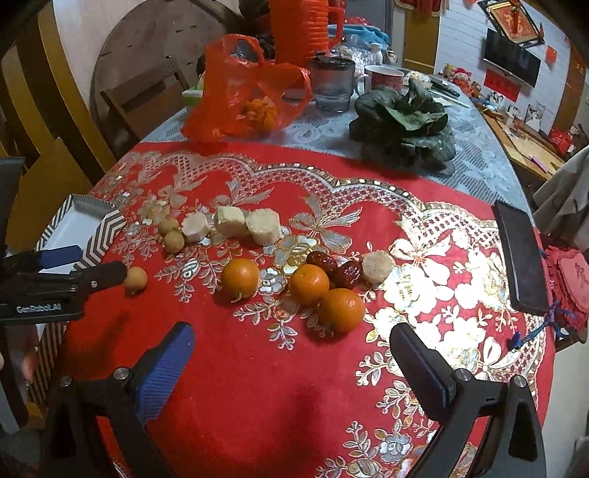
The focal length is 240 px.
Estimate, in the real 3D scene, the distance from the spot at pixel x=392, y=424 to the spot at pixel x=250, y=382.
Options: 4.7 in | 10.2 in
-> 4.7 in
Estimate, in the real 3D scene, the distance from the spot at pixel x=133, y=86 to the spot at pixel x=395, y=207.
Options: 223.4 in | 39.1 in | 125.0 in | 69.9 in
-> 39.1 in
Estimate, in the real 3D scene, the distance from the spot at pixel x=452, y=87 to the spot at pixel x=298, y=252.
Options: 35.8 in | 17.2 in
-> 35.8 in
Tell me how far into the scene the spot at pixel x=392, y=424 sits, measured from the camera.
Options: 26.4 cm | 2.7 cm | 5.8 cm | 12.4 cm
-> 12.4 cm
